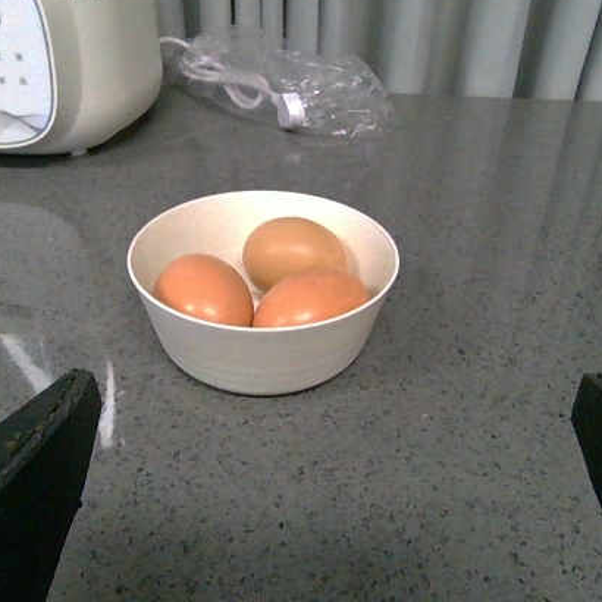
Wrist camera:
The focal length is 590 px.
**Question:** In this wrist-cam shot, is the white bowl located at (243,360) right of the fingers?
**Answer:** no

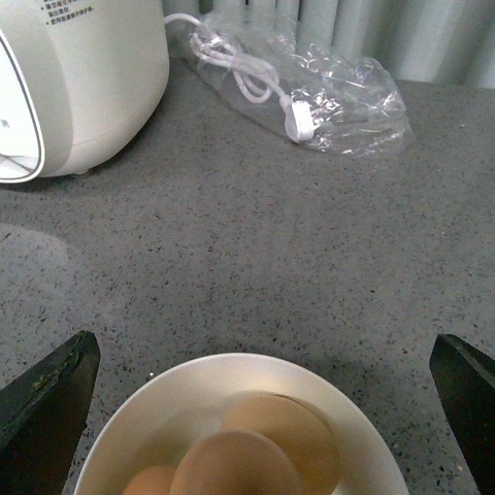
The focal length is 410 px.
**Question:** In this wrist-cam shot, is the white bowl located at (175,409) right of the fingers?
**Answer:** no

